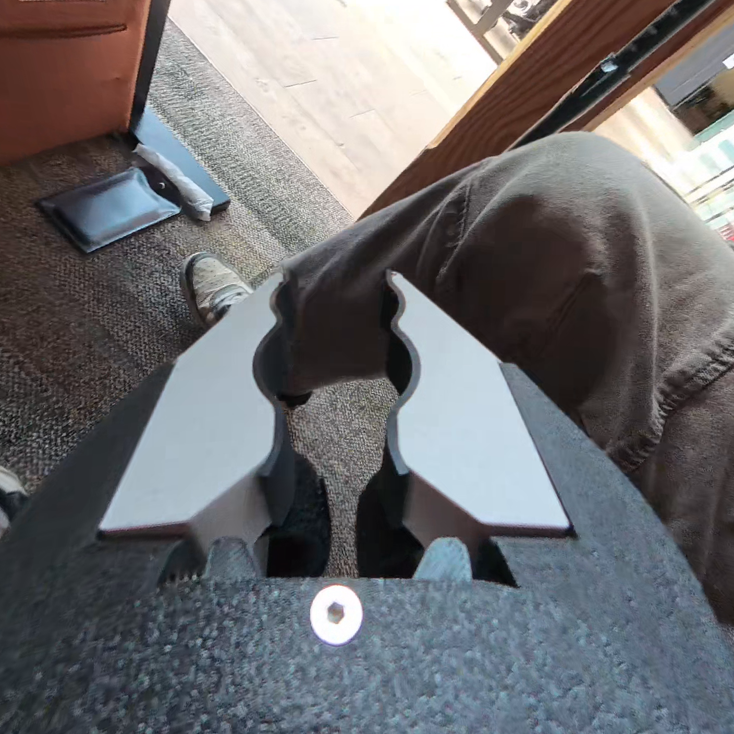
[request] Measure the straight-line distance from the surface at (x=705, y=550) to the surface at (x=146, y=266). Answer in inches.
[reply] 29 inches
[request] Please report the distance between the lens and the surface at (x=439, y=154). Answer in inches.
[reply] 30 inches
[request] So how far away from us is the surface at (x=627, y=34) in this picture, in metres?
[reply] 0.55 metres
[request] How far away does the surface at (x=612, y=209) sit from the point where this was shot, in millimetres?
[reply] 248 millimetres
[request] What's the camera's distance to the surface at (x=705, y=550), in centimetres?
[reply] 23 centimetres
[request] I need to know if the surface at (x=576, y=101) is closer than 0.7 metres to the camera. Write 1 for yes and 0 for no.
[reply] 1
